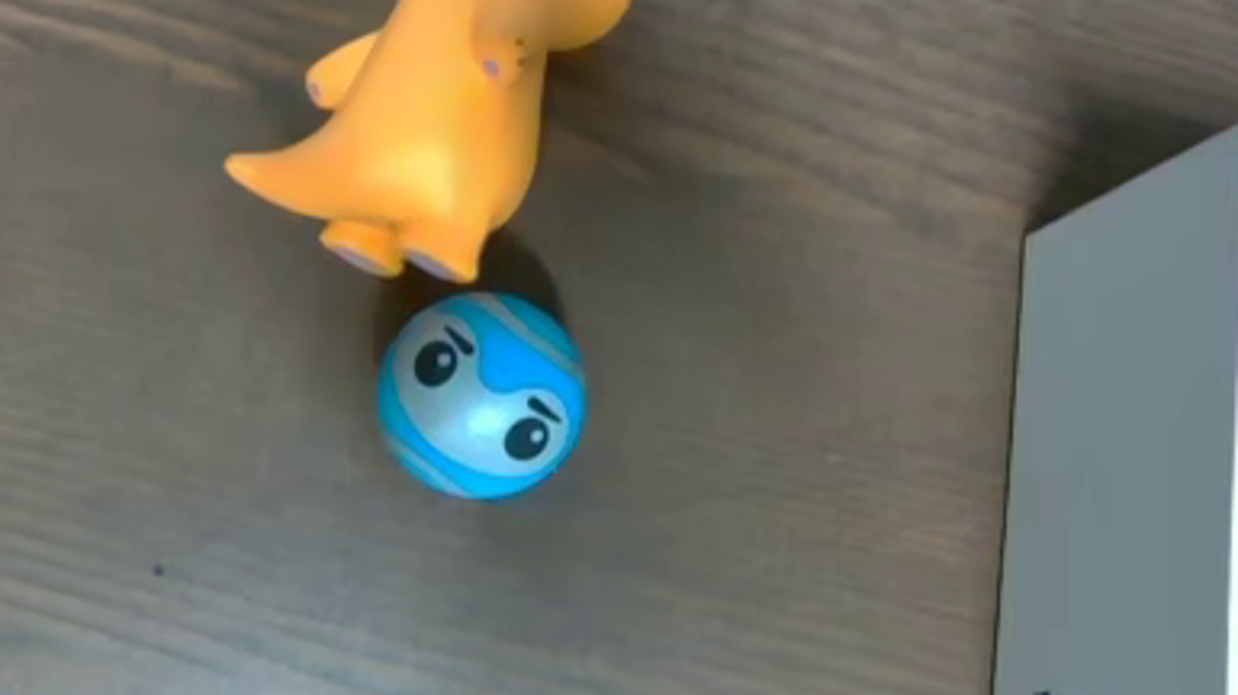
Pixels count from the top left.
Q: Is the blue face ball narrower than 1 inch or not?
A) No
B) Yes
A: A) No
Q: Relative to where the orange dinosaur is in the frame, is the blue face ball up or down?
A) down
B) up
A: A) down
